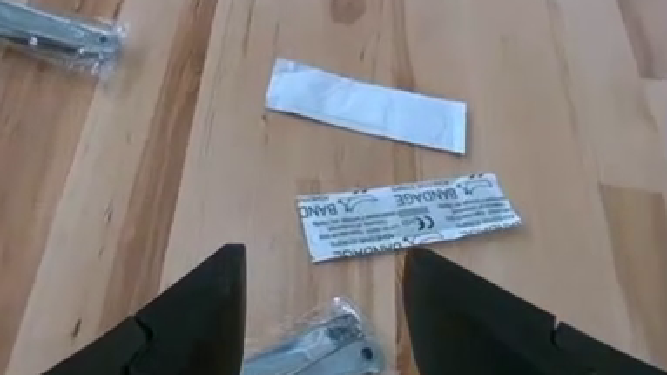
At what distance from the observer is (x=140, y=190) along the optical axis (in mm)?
216

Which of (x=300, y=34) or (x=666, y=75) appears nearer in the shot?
(x=300, y=34)

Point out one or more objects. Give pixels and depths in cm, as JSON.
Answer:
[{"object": "silvery packet", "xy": [298, 361], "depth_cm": 19.3}, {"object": "plain white sachet", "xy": [368, 107], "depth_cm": 25.9}, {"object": "printed sachet", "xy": [406, 218], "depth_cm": 23.3}]

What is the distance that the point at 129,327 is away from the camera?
0.070 meters

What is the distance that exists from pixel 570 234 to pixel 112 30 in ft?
0.725

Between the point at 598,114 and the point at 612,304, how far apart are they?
0.322 feet

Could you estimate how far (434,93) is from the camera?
0.272m

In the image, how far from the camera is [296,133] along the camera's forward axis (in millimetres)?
245

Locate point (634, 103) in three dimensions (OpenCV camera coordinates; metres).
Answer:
(0.149, -0.042, 0.295)

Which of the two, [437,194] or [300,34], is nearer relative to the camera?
[437,194]

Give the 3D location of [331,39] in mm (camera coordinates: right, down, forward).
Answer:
(-2, -72, 276)

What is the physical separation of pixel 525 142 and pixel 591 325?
8.5cm

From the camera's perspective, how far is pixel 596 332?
0.228 metres

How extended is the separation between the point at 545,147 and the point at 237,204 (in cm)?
14.5

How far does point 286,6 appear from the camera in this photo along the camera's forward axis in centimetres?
28.1

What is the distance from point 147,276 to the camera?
0.200 meters

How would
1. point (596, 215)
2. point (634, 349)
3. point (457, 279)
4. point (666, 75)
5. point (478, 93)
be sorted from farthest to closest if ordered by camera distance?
point (666, 75) > point (478, 93) > point (596, 215) > point (634, 349) > point (457, 279)

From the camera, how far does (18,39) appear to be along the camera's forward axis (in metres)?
0.230
